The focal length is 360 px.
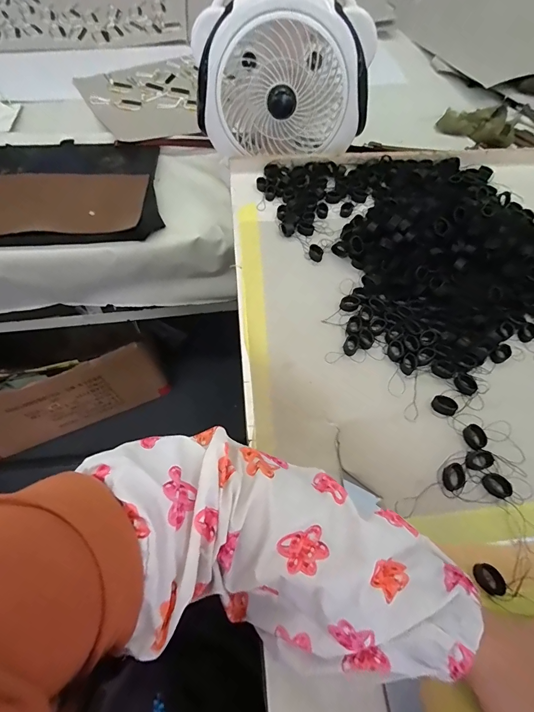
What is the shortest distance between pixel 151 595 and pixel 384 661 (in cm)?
13.6

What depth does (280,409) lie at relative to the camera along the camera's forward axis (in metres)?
0.34

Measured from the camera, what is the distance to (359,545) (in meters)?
0.22

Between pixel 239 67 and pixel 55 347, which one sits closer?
pixel 239 67

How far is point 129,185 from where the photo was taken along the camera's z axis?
1.958 ft

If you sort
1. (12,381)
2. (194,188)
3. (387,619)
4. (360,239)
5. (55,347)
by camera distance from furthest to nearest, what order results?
1. (55,347)
2. (12,381)
3. (194,188)
4. (360,239)
5. (387,619)

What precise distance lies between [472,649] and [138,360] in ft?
3.10

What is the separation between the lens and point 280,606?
229mm

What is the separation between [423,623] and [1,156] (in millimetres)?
908

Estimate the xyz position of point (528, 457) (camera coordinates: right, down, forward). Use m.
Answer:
(0.228, 0.088, 0.317)

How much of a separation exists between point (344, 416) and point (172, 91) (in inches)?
34.43

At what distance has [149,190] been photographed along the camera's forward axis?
1.997ft

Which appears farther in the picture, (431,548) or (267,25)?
(267,25)

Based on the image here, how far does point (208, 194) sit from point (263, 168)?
0.13 m

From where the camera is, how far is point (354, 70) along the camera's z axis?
50.3cm

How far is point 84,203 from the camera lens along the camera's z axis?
1.875 ft

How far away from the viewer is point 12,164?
658mm

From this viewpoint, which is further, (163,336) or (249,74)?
(163,336)

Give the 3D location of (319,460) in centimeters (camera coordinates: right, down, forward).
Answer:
(4.5, 9.0, 31.3)

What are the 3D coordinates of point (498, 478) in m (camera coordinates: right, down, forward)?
(0.191, 0.101, 0.300)

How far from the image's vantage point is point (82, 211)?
56.7 cm

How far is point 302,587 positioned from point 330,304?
0.890 ft

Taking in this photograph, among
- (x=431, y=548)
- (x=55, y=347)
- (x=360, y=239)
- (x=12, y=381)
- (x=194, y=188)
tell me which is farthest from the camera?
(x=55, y=347)
